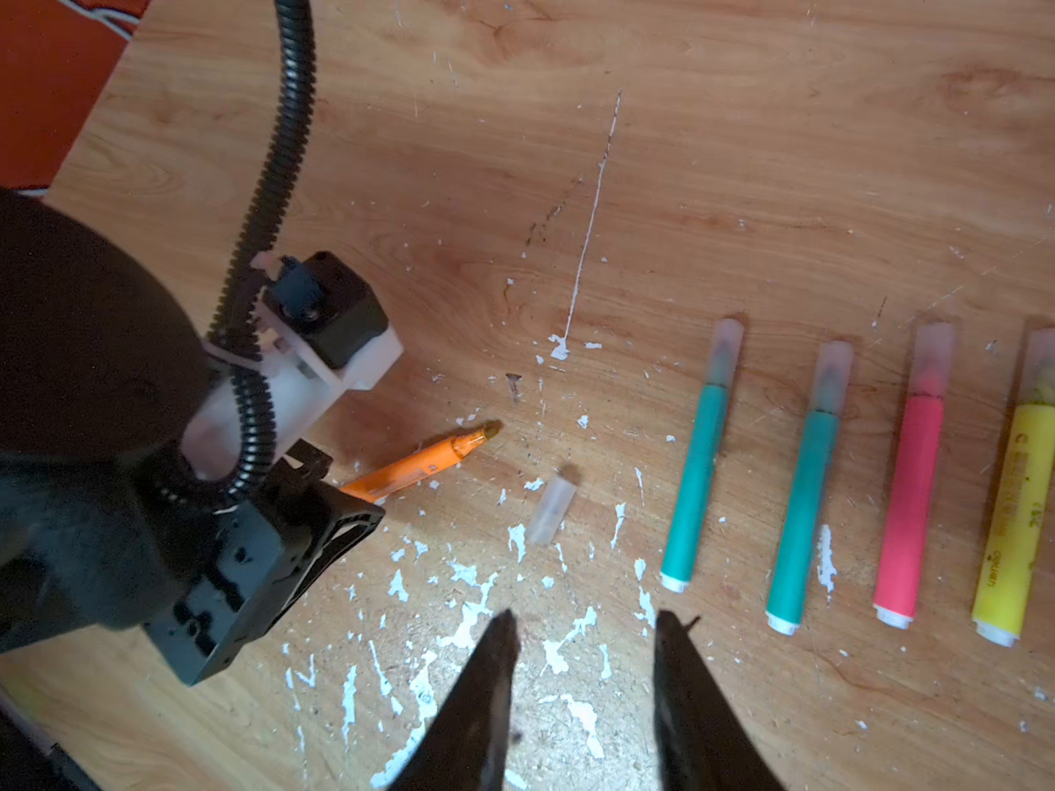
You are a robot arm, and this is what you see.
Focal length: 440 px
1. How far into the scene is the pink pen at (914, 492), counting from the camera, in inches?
7.9 in
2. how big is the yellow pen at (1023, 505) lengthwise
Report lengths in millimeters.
136 mm
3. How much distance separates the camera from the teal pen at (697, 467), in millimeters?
227 mm
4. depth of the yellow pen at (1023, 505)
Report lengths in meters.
0.191 m
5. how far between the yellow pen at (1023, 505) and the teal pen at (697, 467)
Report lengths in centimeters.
13.6 cm
